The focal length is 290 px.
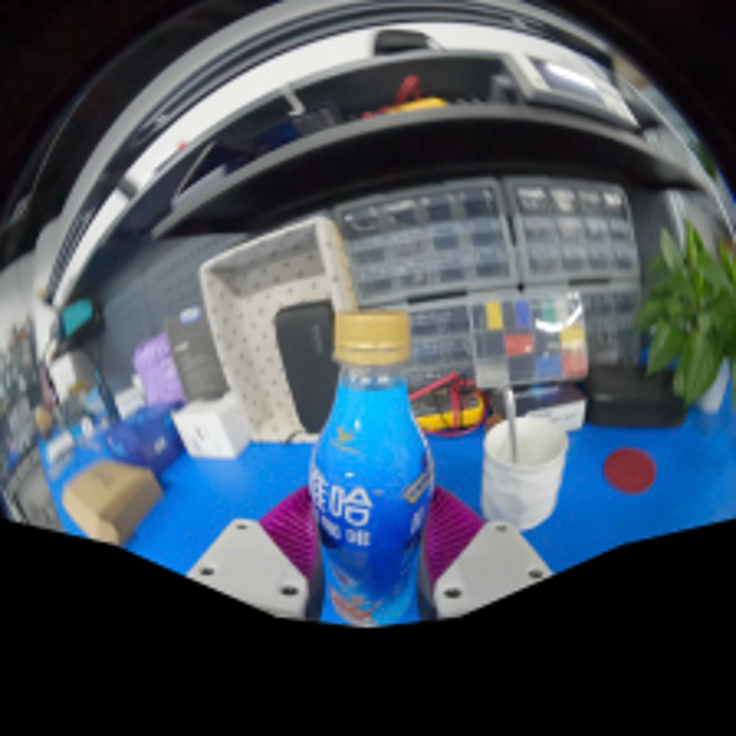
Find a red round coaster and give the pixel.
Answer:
(629, 471)

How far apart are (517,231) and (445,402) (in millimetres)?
298

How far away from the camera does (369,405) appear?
3.86 inches

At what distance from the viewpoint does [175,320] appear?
0.496 meters

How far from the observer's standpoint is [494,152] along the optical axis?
0.361 m

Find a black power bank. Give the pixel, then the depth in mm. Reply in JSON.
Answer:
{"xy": [290, 330], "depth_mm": 418}

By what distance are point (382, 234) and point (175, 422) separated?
1.752ft

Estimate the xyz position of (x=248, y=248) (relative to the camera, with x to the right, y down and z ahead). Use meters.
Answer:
(-0.191, -0.186, 0.395)

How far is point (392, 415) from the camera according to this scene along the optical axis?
0.326ft

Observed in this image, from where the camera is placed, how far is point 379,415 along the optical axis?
0.321 feet

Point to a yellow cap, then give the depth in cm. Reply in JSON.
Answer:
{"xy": [372, 336], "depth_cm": 9.4}

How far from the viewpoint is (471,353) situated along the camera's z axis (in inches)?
18.28

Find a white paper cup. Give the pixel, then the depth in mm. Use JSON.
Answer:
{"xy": [524, 471], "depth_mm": 192}

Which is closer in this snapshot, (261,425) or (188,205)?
(188,205)

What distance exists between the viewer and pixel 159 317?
81.4cm

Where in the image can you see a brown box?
(113, 497)

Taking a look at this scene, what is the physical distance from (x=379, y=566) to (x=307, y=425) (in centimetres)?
39.1

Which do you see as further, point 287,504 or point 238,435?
point 238,435

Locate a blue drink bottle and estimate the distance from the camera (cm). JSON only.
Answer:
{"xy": [369, 494], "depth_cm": 9.3}

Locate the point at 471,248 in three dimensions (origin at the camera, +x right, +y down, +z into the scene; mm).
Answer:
(159, -185, 403)

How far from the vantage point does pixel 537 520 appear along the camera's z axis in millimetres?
214

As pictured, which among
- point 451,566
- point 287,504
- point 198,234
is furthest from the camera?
point 198,234

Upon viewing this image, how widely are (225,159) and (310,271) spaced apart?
0.325 m
